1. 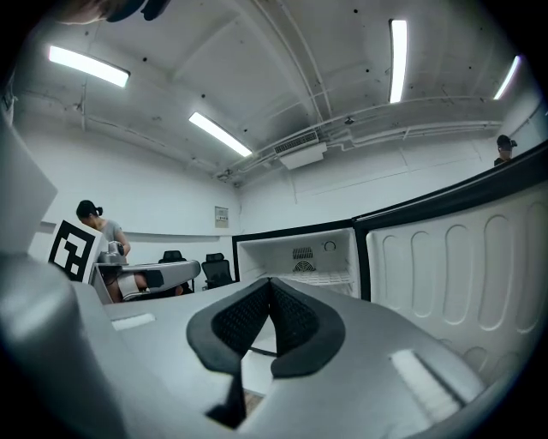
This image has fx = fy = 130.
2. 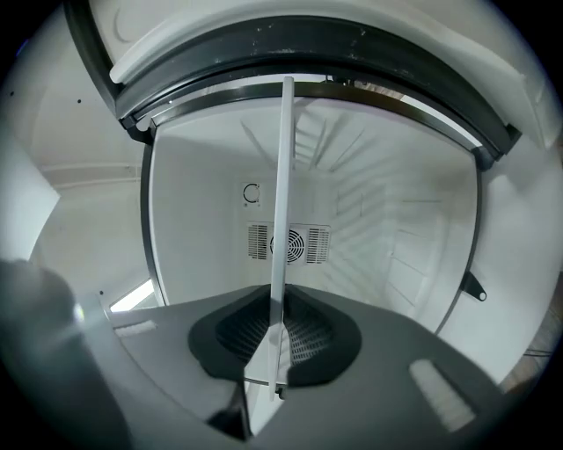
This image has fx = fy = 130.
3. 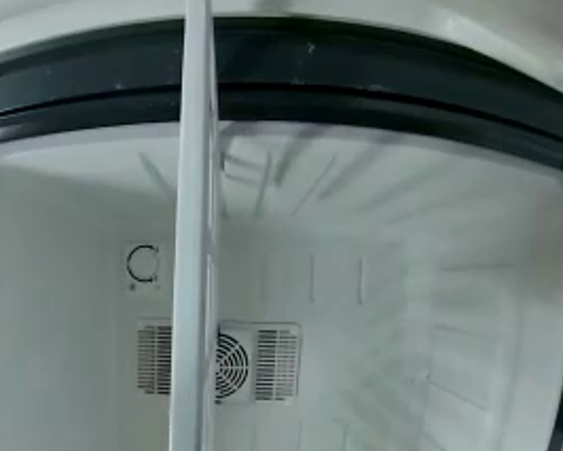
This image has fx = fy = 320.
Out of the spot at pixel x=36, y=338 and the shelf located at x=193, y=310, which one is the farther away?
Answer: spot at pixel x=36, y=338
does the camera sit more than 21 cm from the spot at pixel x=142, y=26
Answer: no
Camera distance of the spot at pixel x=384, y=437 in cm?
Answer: 36
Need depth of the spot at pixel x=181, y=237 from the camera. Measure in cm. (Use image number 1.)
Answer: 246
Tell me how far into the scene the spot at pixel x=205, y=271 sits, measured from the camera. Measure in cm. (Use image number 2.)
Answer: 22
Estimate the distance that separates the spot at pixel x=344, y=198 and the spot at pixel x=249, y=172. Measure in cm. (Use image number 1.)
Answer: 284
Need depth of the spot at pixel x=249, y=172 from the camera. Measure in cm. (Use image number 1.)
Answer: 393
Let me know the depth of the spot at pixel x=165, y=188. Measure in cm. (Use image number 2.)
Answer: 13
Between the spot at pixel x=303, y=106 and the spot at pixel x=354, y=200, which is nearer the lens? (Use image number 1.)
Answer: spot at pixel x=303, y=106
